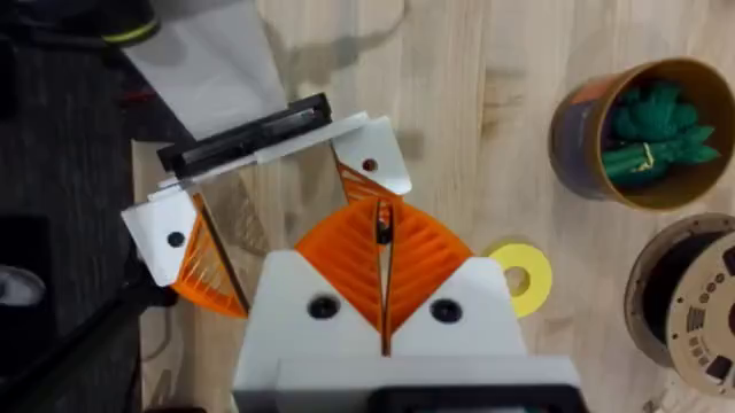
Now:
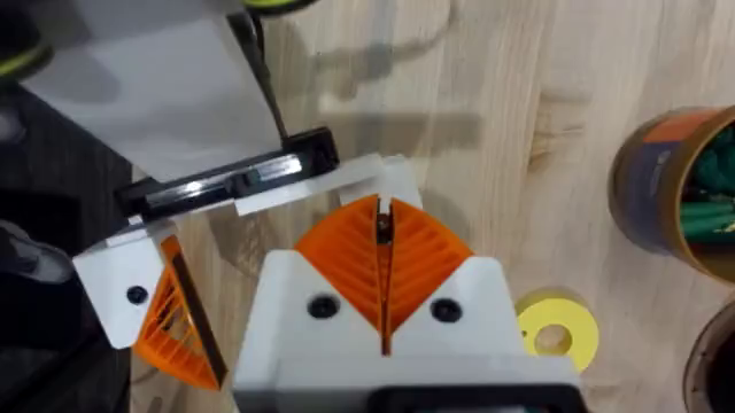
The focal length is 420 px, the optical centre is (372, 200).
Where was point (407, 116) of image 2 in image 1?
[375, 96]
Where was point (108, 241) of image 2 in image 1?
[149, 196]
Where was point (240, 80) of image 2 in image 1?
[263, 49]
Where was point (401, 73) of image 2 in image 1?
[367, 60]
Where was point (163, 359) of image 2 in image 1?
[199, 294]
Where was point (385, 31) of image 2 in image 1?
[351, 25]
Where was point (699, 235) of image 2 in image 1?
[620, 175]
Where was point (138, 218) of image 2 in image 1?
[173, 176]
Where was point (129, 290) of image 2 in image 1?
[169, 236]
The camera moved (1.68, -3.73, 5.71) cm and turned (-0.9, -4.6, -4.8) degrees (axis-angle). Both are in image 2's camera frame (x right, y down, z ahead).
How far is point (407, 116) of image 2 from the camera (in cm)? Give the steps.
Same point in image 1: (375, 96)
Lens distortion: small
Corrected for the turn = (375, 96) rotated by (0.9, 4.6, 4.8) degrees = (418, 91)
Parallax in y = 91 − 116 = -25 px
Pixels from centre = 91 − 200 = -109 px
Depth = (focal length × move down − pixels from centre × move ahead) ÷ parallax = (420 × (-3.73) − (-109) × 5.71) ÷ (-25) = (-1566.6 − (-622.39)) ÷ (-25) = -944.21 ÷ (-25) = 37.8 cm
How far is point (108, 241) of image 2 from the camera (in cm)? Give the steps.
Same point in image 1: (149, 196)
Lens distortion: small
Corrected for the turn = (149, 196) rotated by (0.9, 4.6, 4.8) degrees = (192, 173)
Parallax in x = 192 − 108 = 84 px
Pixels from centre = 192 − 372 = -180 px
Depth = (focal length × move right − pixels from centre × move ahead) ÷ parallax = (420 × 1.68 − (-180) × 5.71) ÷ 84 = (705.6 − (-1027.8)) ÷ 84 = 1733.4 ÷ 84 = 20.6 cm
